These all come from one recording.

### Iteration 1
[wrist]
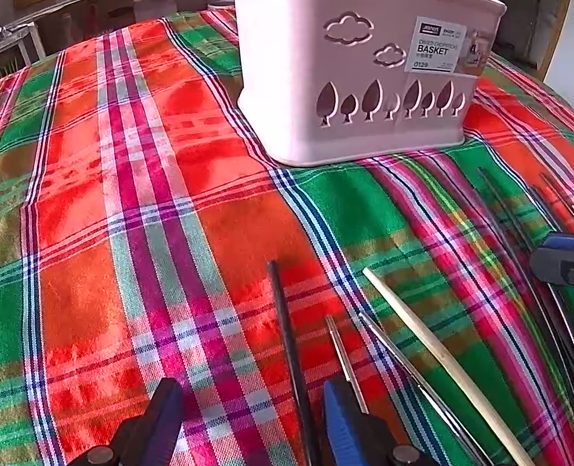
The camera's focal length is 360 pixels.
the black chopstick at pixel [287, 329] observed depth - 5 inches

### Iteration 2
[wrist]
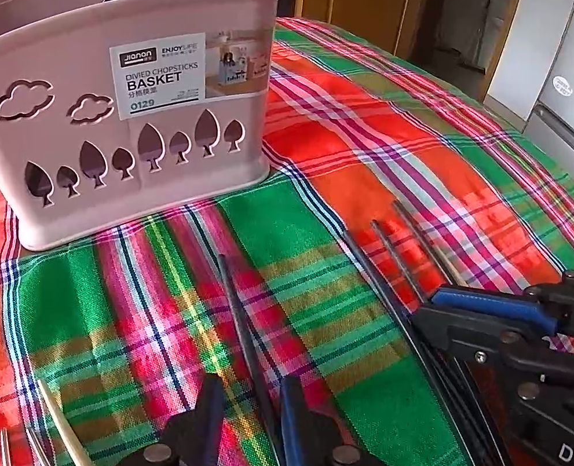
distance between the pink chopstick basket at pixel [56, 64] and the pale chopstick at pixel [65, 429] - 5 inches
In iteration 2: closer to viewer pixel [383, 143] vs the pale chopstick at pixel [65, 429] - the pale chopstick at pixel [65, 429]

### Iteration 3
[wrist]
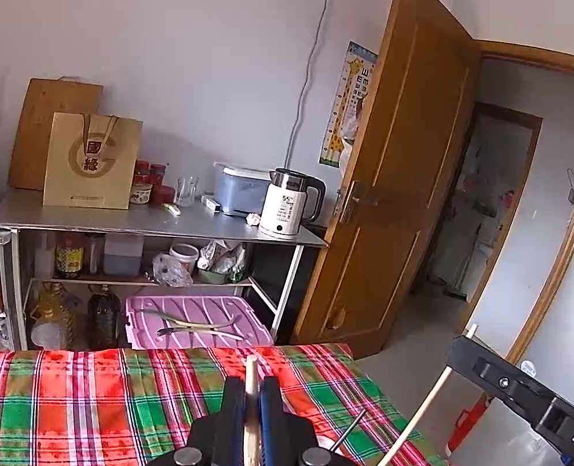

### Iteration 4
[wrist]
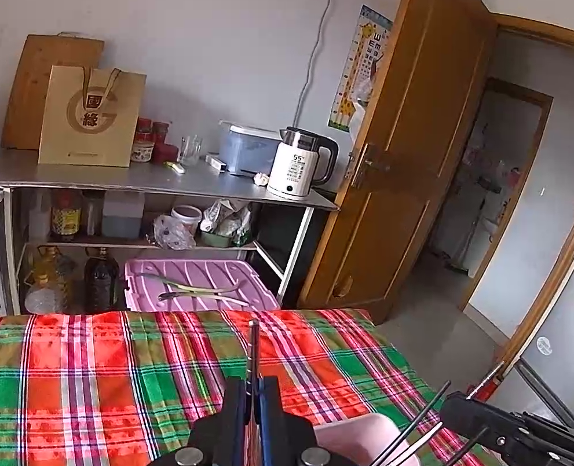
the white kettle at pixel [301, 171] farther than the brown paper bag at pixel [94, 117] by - 10 inches
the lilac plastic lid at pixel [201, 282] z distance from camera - 52 inches
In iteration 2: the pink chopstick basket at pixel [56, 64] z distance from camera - 4 inches
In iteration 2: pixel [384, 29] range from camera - 58 inches
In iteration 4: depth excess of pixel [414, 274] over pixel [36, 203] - 84 inches
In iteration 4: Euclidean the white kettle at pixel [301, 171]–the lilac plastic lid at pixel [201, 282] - 22 inches
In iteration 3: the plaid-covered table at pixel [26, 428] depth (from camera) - 12 inches
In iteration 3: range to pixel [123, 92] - 50 inches
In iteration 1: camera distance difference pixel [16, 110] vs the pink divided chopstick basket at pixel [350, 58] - 4 inches
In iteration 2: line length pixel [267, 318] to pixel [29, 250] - 5 inches
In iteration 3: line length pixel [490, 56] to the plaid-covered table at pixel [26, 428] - 94 inches
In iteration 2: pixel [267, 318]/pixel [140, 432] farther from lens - pixel [267, 318]
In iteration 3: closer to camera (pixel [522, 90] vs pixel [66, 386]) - pixel [66, 386]
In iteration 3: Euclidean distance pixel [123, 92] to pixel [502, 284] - 115 inches
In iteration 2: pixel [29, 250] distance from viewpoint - 6 inches
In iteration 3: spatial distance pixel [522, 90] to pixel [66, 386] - 134 inches
